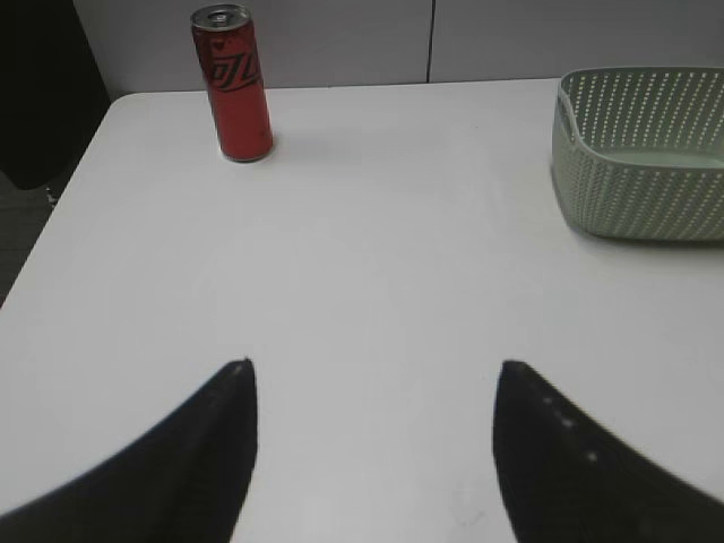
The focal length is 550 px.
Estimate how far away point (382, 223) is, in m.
0.494
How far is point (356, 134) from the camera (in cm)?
59.2
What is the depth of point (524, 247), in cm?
47.1
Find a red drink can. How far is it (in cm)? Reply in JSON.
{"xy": [232, 82], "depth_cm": 48.5}
